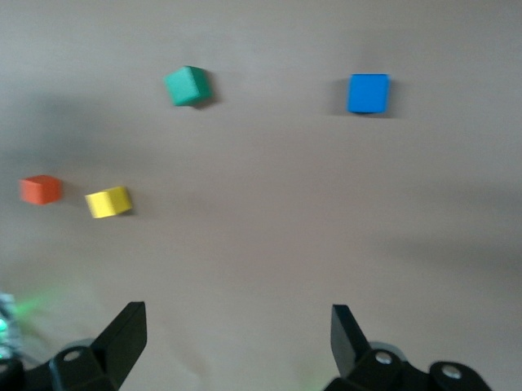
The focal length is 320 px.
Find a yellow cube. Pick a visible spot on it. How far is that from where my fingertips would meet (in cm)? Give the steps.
Where the fingertips would meet: at (242, 311), depth ≈ 16.4 cm
Yellow cube: at (108, 203), depth ≈ 62.1 cm
Forward = object depth − fingertip depth = 62.1 − 16.4 = 45.7 cm
Right of the fingertips ≈ -29.6 cm
Down from the fingertips ≈ -4.7 cm
Total distance = √(forward² + right² + down²) = √(45.7² + (-29.6)² + (-4.7)²) = 54.7 cm
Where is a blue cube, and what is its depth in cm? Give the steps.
Pixel: (369, 89)
Opposite edges: (348, 93), (387, 93)
Span in pixels = 387 − 348 = 39 px
True span ≈ 5.0 cm
Distance = focal length × true span / span in pixels = 320 × 5.0 / 39 = 41.0 cm
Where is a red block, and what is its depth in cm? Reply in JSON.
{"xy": [42, 189], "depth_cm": 67.8}
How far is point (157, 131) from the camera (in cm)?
59.8
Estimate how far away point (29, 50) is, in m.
0.641
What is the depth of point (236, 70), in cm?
52.1
